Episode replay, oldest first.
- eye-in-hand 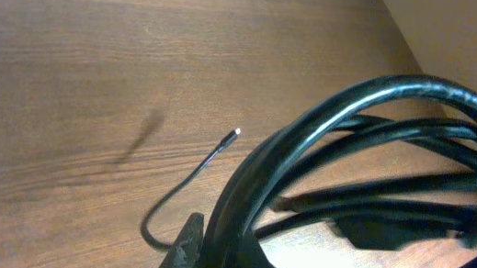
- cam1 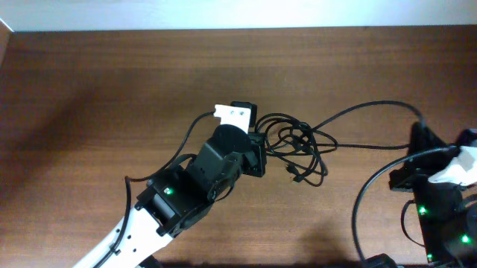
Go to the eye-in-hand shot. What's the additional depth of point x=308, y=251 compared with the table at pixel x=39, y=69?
84 millimeters more distance.

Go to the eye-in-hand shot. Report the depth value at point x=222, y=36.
I'd estimate 517 millimeters.

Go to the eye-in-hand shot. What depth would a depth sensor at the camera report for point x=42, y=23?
Depth: 377 millimeters.

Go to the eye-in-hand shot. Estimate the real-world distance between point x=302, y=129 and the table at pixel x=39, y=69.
Roughly 387 millimeters in a straight line.

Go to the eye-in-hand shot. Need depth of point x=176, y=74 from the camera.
The depth is 445 millimeters.

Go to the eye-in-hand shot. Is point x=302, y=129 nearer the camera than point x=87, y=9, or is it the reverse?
Point x=302, y=129 is nearer the lens.

